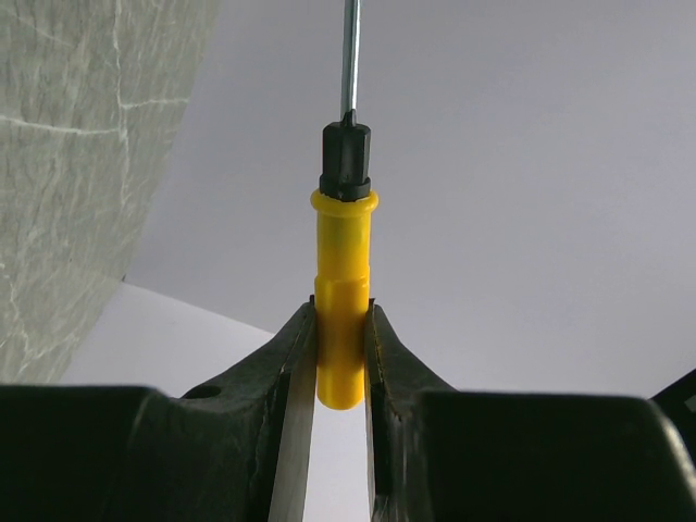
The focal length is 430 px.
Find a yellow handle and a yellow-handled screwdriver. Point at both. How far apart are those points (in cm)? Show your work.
Yellow handle: at (342, 283), depth ≈ 12.6 cm
Yellow-handled screwdriver: at (344, 201), depth ≈ 11.7 cm
Offset in the image plane ≈ 2.3 cm
Depth offset = 12.6 - 11.7 = 0.9 cm
Straight-line distance = sqrt(offset in the image plane^2 + depth offset^2) = sqrt(2.3^2 + 0.9^2) = 2.5 cm
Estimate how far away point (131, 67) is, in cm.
31.0
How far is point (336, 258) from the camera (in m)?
0.124
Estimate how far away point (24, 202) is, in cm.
23.1
